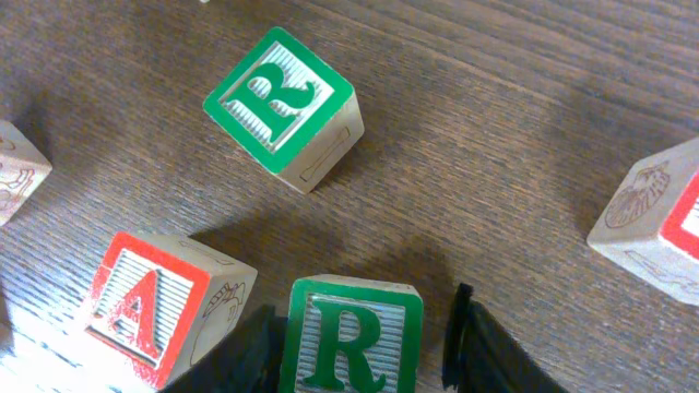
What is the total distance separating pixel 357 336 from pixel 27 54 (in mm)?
173

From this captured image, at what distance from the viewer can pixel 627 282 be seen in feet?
0.329

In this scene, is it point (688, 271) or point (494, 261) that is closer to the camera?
point (688, 271)

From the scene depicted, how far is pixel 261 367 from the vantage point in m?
0.077

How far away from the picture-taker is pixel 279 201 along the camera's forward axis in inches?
4.68

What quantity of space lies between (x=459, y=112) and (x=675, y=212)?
0.061 m

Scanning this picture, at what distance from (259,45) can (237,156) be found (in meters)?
0.042

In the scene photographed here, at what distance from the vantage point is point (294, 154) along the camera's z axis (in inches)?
3.47

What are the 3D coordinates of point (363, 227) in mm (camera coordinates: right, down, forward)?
(5, 10, 113)

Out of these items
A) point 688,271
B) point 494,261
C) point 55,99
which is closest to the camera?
point 688,271

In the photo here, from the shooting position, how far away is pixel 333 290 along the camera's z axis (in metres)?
0.082

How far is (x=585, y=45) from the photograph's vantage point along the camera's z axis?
0.371ft

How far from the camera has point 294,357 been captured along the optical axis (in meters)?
0.080

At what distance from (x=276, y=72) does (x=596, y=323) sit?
113mm

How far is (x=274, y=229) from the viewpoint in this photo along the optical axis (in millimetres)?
117

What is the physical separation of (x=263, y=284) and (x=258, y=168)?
1.53 inches

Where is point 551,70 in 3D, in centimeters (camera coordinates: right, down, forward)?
(6.6, -4.0, 11.3)

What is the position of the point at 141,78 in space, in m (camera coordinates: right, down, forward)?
(-0.078, -0.045, 0.134)

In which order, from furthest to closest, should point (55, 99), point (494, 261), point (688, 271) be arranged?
point (55, 99) > point (494, 261) > point (688, 271)

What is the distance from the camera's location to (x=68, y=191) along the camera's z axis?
0.429ft

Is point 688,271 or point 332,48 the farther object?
point 332,48

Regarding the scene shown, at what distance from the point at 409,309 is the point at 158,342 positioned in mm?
61

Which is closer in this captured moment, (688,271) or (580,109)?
(688,271)
